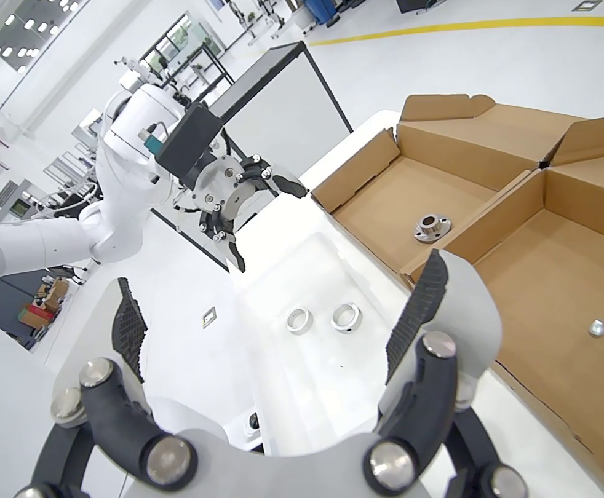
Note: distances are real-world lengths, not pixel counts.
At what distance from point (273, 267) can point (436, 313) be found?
0.605 m

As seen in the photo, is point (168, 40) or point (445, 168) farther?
point (168, 40)

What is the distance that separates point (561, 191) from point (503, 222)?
73 mm

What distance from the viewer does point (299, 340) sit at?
0.498 meters

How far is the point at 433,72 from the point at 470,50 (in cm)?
27.3

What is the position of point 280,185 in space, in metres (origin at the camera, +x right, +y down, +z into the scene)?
(-0.030, -0.073, 0.350)

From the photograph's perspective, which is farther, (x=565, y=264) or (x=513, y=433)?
(x=565, y=264)

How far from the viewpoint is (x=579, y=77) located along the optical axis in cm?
140.8

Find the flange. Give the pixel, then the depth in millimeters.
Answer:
(430, 227), 469 millimeters

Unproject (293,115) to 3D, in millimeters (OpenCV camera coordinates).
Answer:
(-41, -446, 1009)

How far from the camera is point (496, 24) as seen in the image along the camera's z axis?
2096 mm

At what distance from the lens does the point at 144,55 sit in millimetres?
4663

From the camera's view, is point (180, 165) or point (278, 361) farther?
point (278, 361)

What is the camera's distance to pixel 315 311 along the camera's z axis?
51.9 centimetres

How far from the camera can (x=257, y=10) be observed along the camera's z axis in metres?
4.758

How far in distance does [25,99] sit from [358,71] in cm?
533.0

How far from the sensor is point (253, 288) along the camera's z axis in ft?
2.200

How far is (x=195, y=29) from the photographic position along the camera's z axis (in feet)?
15.697
